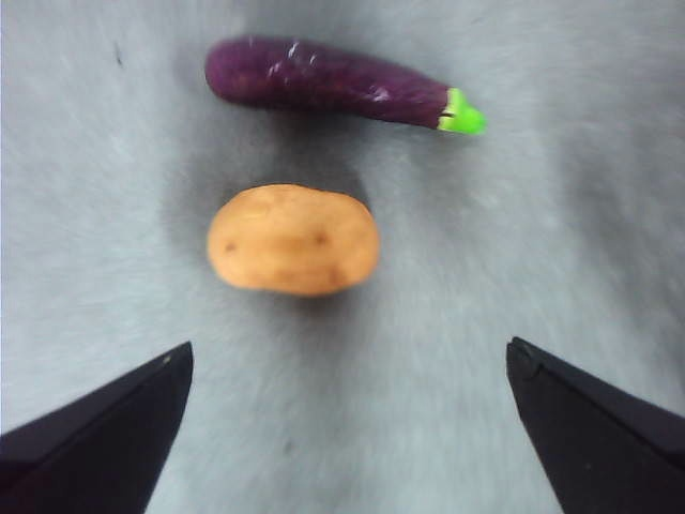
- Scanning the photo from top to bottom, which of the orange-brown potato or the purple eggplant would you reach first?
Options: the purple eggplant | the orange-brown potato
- the purple eggplant
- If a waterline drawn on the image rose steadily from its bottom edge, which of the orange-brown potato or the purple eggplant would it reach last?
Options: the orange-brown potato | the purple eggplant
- the purple eggplant
